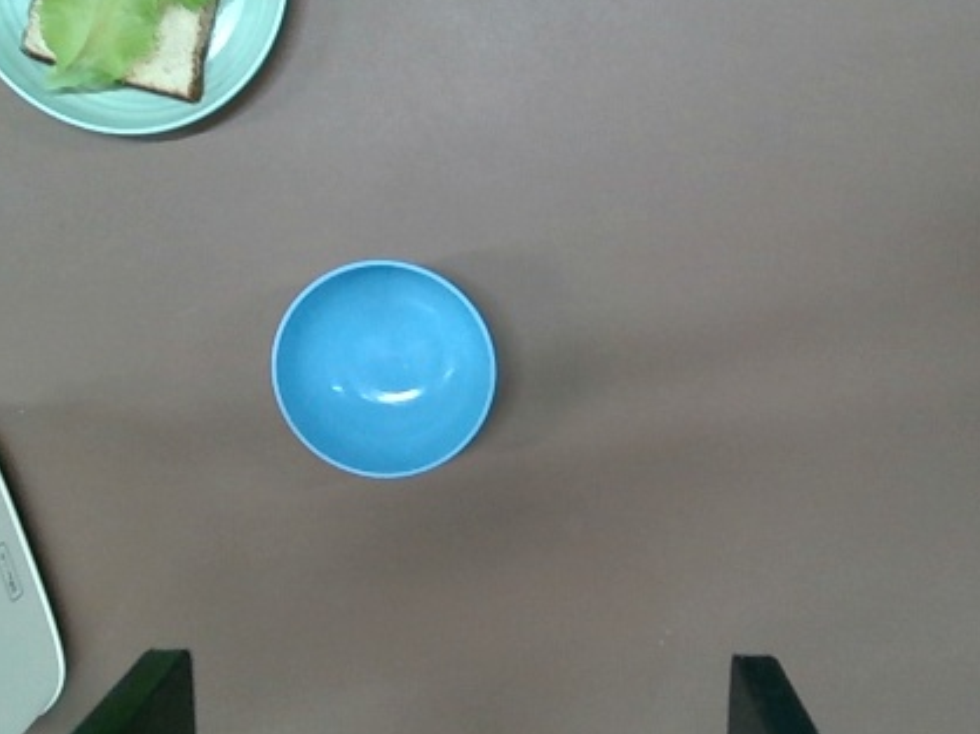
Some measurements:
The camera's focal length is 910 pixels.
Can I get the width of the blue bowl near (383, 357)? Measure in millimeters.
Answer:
About 136 mm.
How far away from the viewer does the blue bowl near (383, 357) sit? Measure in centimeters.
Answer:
About 59.4 cm.
